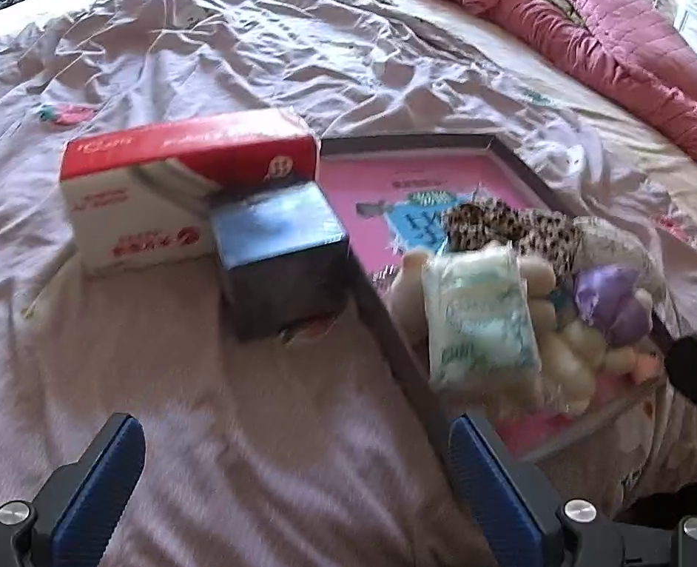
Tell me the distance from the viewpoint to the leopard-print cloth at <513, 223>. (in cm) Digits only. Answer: 31.7
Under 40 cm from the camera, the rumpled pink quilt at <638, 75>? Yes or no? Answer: No
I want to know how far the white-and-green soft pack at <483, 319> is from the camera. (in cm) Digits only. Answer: 22.8
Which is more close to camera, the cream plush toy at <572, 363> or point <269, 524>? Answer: point <269, 524>
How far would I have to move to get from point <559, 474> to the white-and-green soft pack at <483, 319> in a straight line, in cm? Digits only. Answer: 13.1
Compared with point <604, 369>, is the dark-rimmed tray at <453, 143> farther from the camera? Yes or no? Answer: Yes
